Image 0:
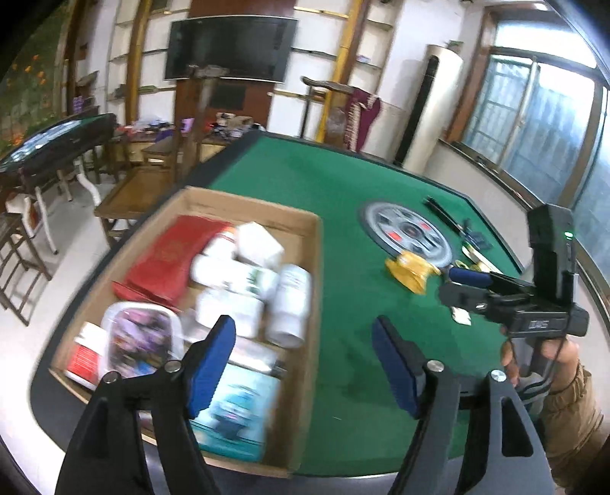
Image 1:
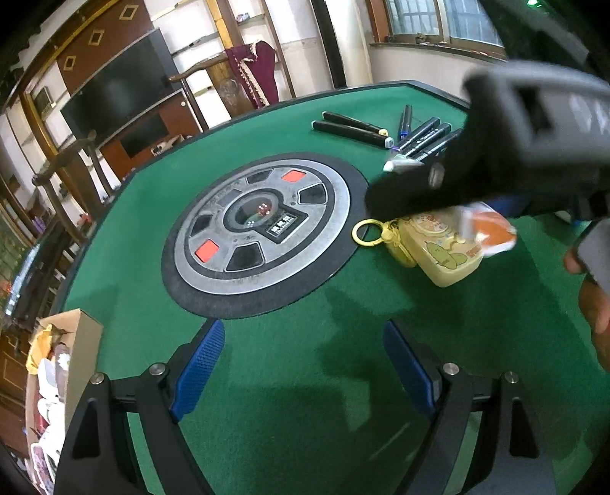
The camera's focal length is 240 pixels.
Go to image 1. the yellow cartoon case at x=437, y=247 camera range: 0.129 m
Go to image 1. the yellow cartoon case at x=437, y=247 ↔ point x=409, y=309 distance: 0.042 m
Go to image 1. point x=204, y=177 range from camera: 0.326 m
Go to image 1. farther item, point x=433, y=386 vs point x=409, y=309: Point x=409, y=309
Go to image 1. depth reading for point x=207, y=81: 1.495 m
